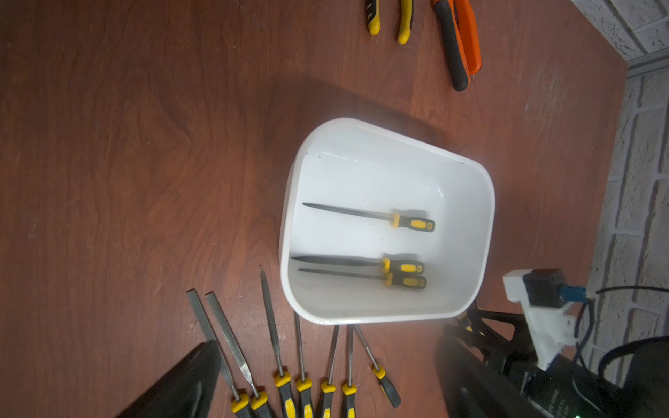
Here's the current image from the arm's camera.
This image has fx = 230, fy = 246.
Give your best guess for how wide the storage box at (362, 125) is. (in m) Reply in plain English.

The breadth of the storage box at (362, 125) is about 0.166m.

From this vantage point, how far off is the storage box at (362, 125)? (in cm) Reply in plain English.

Along the camera's viewing axis, the storage box at (362, 125) is 20.0cm out.

